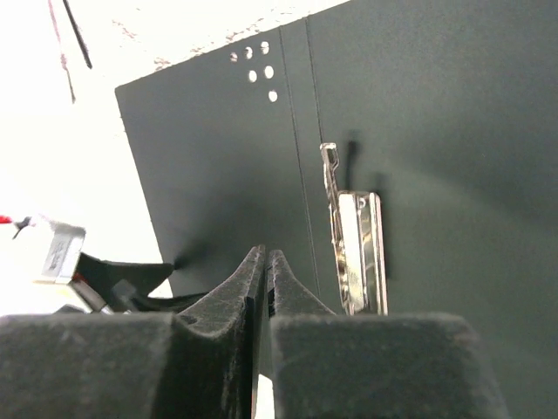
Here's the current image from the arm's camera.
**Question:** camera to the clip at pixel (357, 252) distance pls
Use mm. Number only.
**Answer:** 212

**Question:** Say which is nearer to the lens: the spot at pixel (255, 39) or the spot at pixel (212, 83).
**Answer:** spot at pixel (255, 39)

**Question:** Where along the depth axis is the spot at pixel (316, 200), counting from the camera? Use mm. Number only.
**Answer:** 233

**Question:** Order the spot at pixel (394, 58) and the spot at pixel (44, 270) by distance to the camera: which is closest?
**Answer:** spot at pixel (394, 58)

